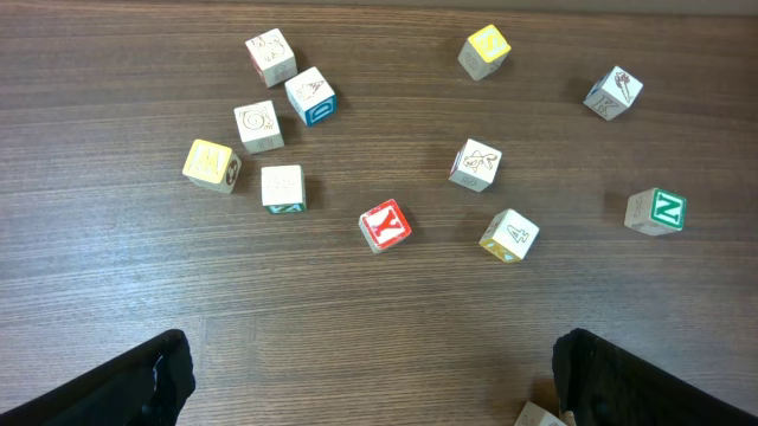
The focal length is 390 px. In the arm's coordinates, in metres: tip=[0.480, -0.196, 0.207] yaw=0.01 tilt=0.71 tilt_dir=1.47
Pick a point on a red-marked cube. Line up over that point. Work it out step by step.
Red-marked cube: at (383, 223)
Where the gripper would land: (353, 323)
Gap right in the image ≈ 0.020 m
Gap up in the image ≈ 0.074 m
Image right, in the arm's axes = (cos(yaw), sin(yaw)) = (cos(0.01), sin(0.01)) = (1.000, 0.010)
Image up, in the arm's axes = (-sin(yaw), cos(yaw)) = (-0.010, 1.000)
Move = gap right * image right + gap up * image up = 0.020 * (1.000, 0.010) + 0.074 * (-0.010, 1.000) = (0.019, 0.074) m
New position = tip + move = (0.480, -0.196) + (0.019, 0.074) = (0.499, -0.122) m
Distance to move = sqrt(0.019^2 + 0.074^2) = 0.076 m
Lined up to begin with (within 0.02 m)? 0.076 >= 0.02, so no
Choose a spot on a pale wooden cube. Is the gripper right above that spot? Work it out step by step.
Pale wooden cube: at (614, 92)
Where the gripper would land: (353, 323)
Gap right in the image ≈ 0.225 m
Gap up in the image ≈ 0.197 m
Image right, in the arm's axes = (cos(yaw), sin(yaw)) = (cos(0.01), sin(0.01)) = (1.000, 0.010)
Image up, in the arm's axes = (-sin(yaw), cos(yaw)) = (-0.010, 1.000)
Move = gap right * image right + gap up * image up = 0.225 * (1.000, 0.010) + 0.197 * (-0.010, 1.000) = (0.223, 0.199) m
New position = tip + move = (0.480, -0.196) + (0.223, 0.199) = (0.703, 0.003) m
Distance to move = sqrt(0.223^2 + 0.199^2) = 0.299 m
Lined up (within 0.02 m)? 0.299 >= 0.02, so no
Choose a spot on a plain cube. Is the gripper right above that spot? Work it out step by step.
Plain cube: at (477, 159)
Where the gripper would land: (353, 323)
Gap right in the image ≈ 0.096 m
Gap up in the image ≈ 0.128 m
Image right, in the arm's axes = (cos(yaw), sin(yaw)) = (cos(0.01), sin(0.01)) = (1.000, 0.010)
Image up, in the arm's axes = (-sin(yaw), cos(yaw)) = (-0.010, 1.000)
Move = gap right * image right + gap up * image up = 0.096 * (1.000, 0.010) + 0.128 * (-0.010, 1.000) = (0.095, 0.129) m
New position = tip + move = (0.480, -0.196) + (0.095, 0.129) = (0.575, -0.067) m
Distance to move = sqrt(0.095^2 + 0.129^2) = 0.160 m
Lined up (within 0.02 m)? 0.160 >= 0.02, so no
